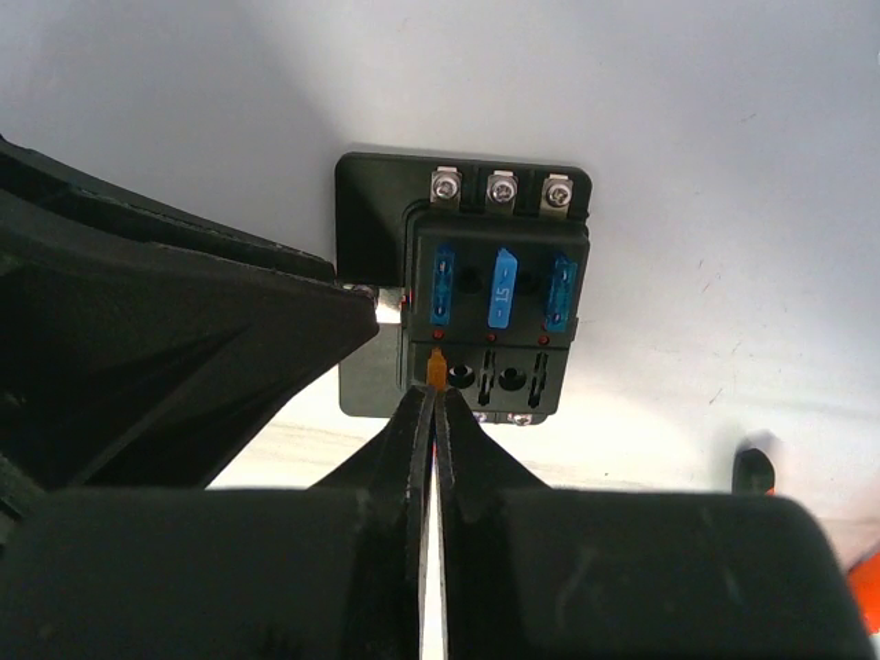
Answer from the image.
> how far forward along the gripper's axis is the small amber fuse at (435, 363) relative to the finger tips
Report lengths in inches.
Approx. 0.3 inches
